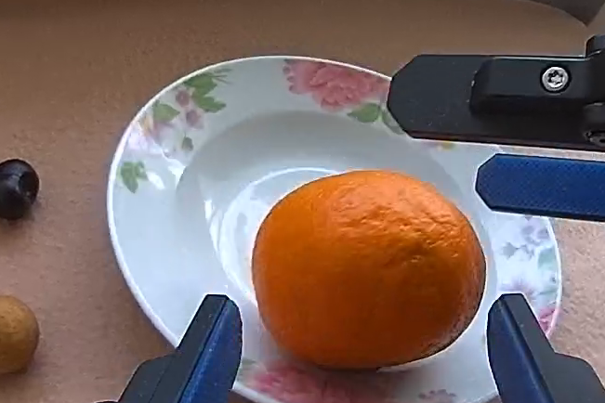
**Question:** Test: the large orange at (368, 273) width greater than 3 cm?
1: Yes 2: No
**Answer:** 1

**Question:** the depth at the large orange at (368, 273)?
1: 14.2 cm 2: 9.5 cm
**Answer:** 1

